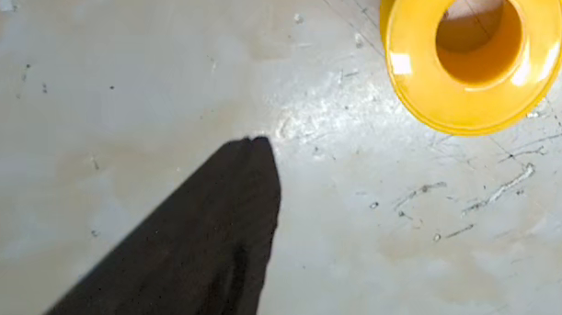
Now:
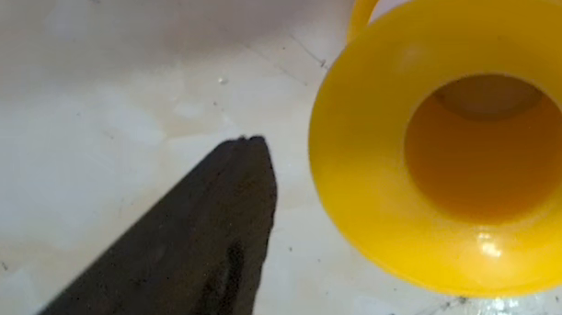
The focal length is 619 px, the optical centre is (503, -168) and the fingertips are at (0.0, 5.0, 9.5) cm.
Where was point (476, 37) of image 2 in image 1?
out of view
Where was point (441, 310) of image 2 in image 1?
[409, 198]
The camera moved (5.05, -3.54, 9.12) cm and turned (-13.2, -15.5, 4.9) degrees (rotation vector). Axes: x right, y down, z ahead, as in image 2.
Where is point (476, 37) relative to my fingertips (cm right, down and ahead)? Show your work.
Match in image 1: out of view, so can't triangulate
Depth by eye ≈ 9.3 cm
Right of the camera ≈ -0.4 cm
Down from the camera ≈ 2.9 cm
From the fingertips = (right, down, depth) - fingertips = (-0.4, 2.9, 9.3) - (0.0, 5.0, 9.5) = (-0.4, -2.1, -0.2) cm
Between the fingers? no
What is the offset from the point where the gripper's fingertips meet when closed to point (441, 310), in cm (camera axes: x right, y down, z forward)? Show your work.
Match in image 1: (409, 198)
Lens distortion: small
Without the rotation = (409, 198) rotated by (13.2, 15.5, -4.9) degrees = (602, 25)
Shift in y = 25 - 310 = -285 px
Pixels from centre = 25 - (-168) = 193 px
Depth = (focal length * move down - pixels from centre * move ahead) / shift = (619 * (-3.54) - 193 * 9.12) / (-285) = (-2191.26 - 1760.16) / (-285) = -3951.42 / (-285) = 13.9 cm
Right of the camera ≈ -1.4 cm
Down from the camera ≈ 10.1 cm
From the fingertips = (right, down, depth) - fingertips = (-1.4, 10.1, 13.9) - (0.0, 5.0, 9.5) = (-1.4, 5.1, 4.4) cm
Between the fingers? no
